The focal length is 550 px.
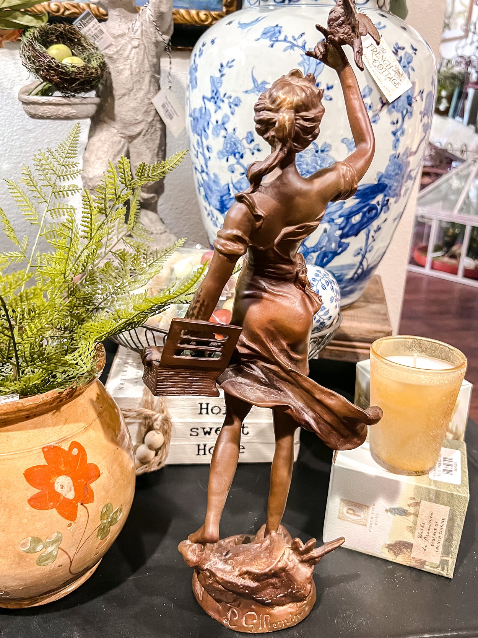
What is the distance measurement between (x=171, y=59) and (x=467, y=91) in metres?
1.85

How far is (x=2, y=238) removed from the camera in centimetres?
110

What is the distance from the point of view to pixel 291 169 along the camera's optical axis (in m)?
0.39

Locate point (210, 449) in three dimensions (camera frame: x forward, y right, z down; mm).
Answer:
(693, -36, 161)

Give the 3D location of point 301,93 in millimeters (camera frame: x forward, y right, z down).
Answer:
(368, 42, -151)

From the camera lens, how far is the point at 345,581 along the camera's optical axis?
0.54m

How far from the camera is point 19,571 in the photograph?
0.42 meters

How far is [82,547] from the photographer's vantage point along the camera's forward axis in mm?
441

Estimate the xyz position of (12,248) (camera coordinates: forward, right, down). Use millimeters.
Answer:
(1111, -459, -143)

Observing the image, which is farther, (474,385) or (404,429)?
(474,385)

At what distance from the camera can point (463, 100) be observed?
7.98 feet

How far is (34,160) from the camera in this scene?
47cm

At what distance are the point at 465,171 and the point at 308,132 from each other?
238 cm

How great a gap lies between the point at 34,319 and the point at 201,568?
252 millimetres

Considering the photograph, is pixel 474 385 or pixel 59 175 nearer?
pixel 59 175

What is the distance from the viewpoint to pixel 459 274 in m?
2.58

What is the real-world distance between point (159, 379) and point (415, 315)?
6.42 ft

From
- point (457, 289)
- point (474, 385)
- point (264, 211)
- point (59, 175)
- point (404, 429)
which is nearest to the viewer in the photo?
point (264, 211)

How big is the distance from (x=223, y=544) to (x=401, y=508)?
0.18 meters

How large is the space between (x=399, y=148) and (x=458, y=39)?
6.91 feet

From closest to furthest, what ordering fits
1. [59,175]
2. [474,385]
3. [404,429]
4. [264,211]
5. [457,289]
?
[264,211] < [59,175] < [404,429] < [474,385] < [457,289]

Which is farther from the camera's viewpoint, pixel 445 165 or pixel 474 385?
pixel 445 165

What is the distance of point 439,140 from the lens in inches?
98.0
